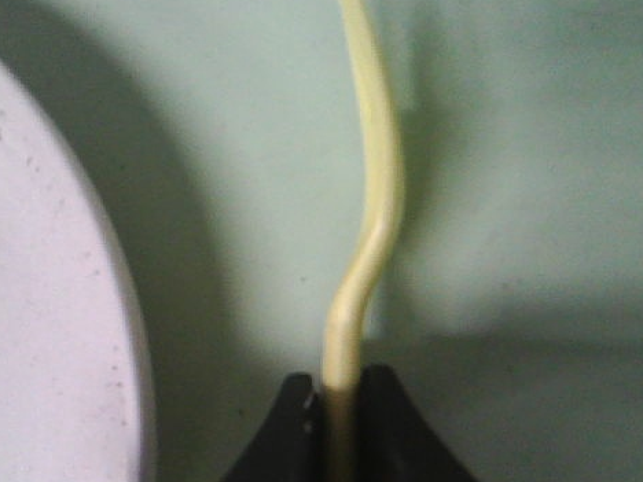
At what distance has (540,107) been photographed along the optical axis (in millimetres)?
121

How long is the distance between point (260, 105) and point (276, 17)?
0.71 inches

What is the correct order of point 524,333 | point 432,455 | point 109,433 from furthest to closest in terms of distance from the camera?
point 109,433 → point 524,333 → point 432,455

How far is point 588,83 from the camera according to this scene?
118mm

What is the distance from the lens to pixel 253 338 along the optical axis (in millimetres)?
135

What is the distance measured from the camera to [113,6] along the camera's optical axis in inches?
5.84

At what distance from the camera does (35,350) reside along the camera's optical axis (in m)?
0.148

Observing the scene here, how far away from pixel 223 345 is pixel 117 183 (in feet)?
0.138

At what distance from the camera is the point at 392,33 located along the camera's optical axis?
13.0 centimetres

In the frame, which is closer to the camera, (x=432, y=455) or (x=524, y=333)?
(x=432, y=455)

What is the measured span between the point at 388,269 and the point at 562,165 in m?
0.036

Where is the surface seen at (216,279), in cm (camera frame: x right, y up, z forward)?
(-2.1, -0.8, 13.8)

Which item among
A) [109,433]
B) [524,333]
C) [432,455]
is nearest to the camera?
[432,455]

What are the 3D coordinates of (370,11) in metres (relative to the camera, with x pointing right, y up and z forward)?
(0.009, 0.044, 0.131)

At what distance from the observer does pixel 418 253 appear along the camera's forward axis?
0.126 m

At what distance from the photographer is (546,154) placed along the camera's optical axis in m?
0.120

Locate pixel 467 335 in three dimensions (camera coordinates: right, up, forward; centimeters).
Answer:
(2.7, -1.7, 12.2)

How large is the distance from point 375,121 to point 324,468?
6.4 cm

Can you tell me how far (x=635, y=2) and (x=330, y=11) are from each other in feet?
0.181

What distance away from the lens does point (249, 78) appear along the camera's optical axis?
13.8 cm

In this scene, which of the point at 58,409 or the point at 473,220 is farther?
the point at 58,409

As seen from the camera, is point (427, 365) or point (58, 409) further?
point (58, 409)

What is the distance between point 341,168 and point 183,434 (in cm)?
6.2
